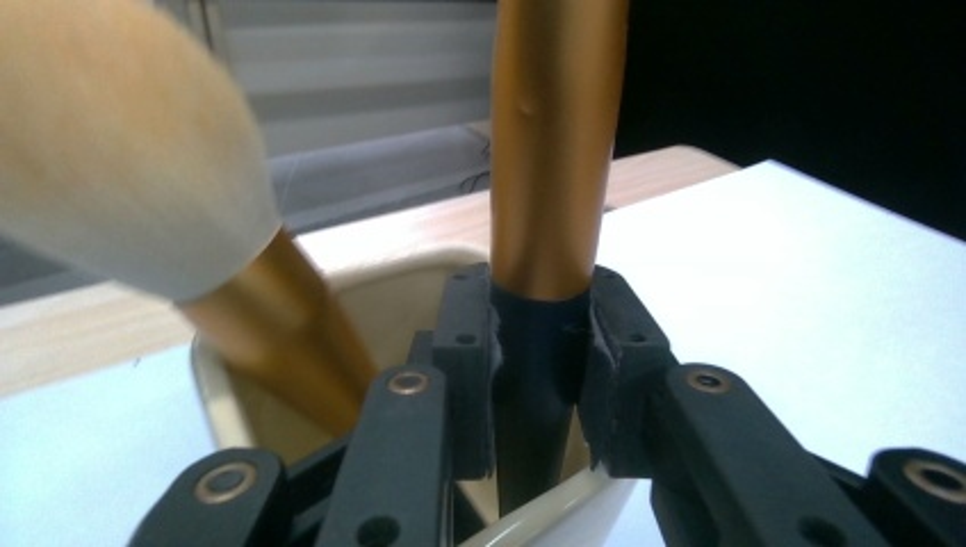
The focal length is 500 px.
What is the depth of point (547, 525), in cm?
6.8
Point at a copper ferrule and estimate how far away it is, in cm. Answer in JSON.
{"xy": [561, 37], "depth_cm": 6.7}
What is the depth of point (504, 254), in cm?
8.5
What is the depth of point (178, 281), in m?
0.082
